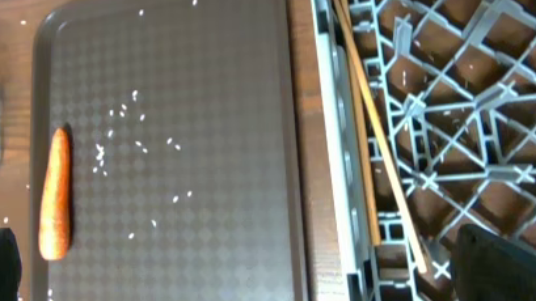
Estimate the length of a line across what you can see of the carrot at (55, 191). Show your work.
Physical size ≈ 13.2 cm
Endpoints: (55, 134), (55, 259)
Apparent size = 259 - 134 = 125 px
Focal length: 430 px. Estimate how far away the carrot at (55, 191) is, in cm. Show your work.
Depth = focal length × physical size / apparent size = 430 × 13.2 / 125 = 45.4 cm
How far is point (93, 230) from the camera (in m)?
0.448
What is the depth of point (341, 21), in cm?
36.1
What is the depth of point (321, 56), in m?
0.293
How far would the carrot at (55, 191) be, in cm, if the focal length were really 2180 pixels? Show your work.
Depth = focal length × physical size / apparent size = 2180 × 13.2 / 125 = 230.2 cm
